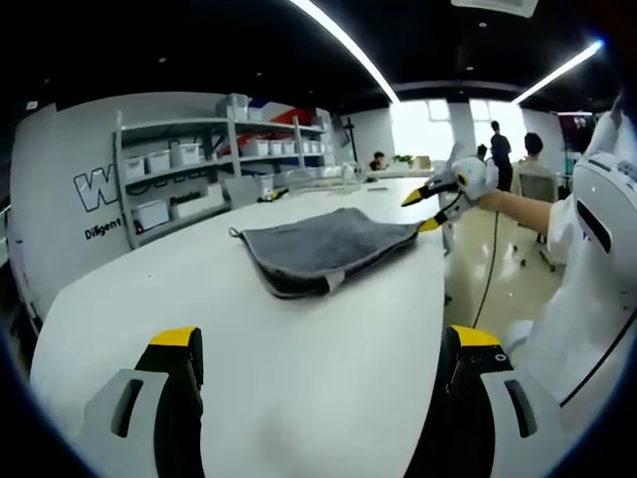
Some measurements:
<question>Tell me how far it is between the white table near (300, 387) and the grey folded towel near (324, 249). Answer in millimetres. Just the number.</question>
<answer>277</answer>
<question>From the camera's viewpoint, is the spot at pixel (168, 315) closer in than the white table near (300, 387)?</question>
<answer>no</answer>
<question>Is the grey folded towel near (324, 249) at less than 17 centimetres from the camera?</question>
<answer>no</answer>
